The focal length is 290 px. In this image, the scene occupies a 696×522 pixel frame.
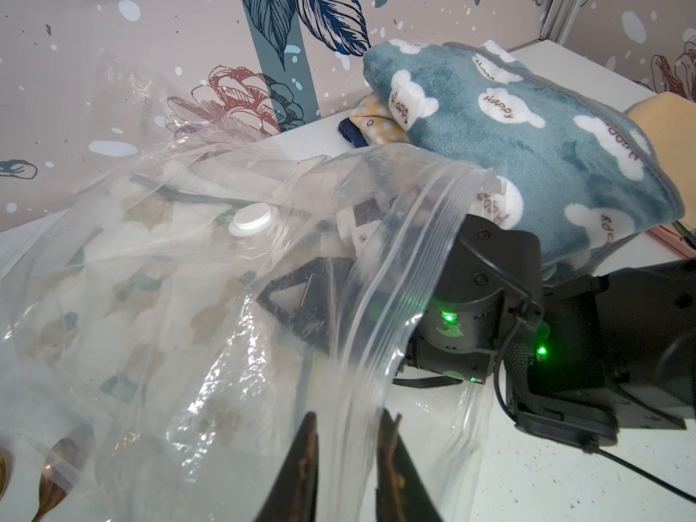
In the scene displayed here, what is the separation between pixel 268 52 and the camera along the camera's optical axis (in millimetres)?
494

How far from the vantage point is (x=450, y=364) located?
199 millimetres

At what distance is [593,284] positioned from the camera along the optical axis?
0.17 meters

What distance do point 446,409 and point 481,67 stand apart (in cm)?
36.5

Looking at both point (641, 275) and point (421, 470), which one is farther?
point (421, 470)

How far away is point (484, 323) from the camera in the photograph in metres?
0.16

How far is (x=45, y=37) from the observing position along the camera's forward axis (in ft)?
1.22

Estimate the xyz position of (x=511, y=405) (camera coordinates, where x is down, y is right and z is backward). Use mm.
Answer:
(83, 101, -184)

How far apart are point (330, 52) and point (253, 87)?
156 mm

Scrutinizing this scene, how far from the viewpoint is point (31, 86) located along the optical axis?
0.40 metres

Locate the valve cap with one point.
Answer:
(250, 219)

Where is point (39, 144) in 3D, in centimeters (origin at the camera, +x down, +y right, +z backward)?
(-16.9, -47.9, -44.1)

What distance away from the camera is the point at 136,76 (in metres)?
0.44

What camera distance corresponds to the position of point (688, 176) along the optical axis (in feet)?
1.30

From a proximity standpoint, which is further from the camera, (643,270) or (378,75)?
(378,75)

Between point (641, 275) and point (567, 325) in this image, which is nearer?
point (641, 275)

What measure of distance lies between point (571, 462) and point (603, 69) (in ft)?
2.18

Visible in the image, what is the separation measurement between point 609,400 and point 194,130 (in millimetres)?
624
